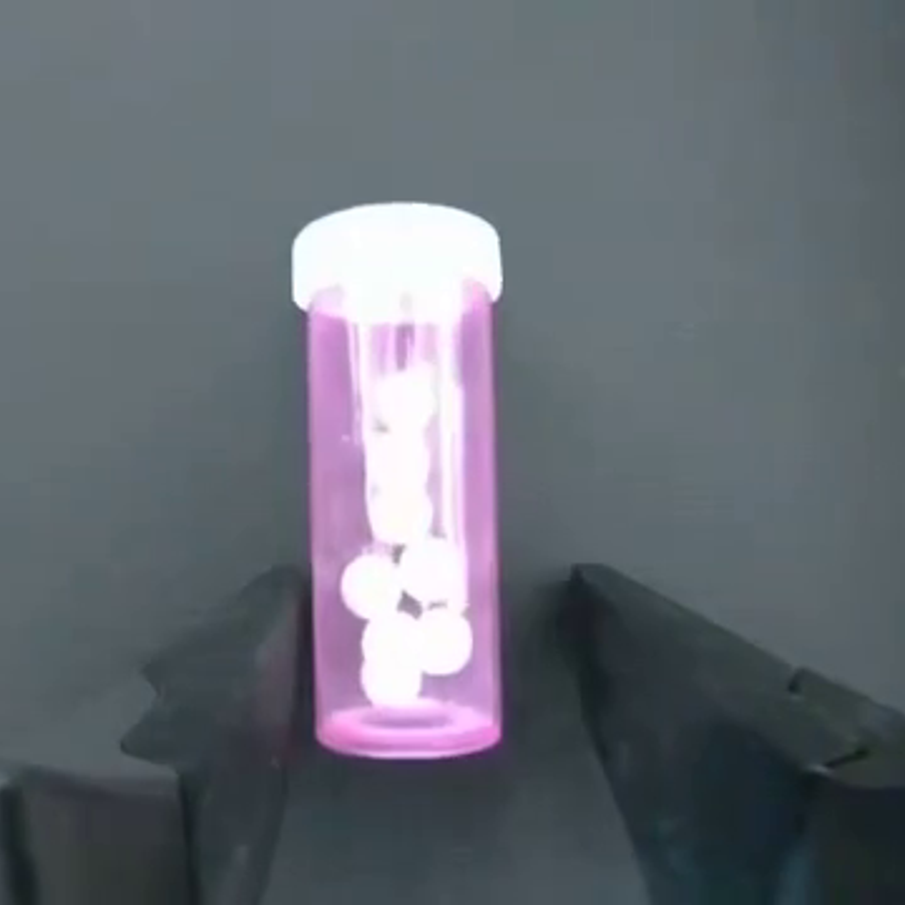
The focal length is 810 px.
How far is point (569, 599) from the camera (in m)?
0.109
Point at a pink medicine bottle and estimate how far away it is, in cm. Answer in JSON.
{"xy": [393, 262], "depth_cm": 9.7}
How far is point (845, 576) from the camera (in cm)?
11.5
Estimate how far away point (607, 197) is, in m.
0.125
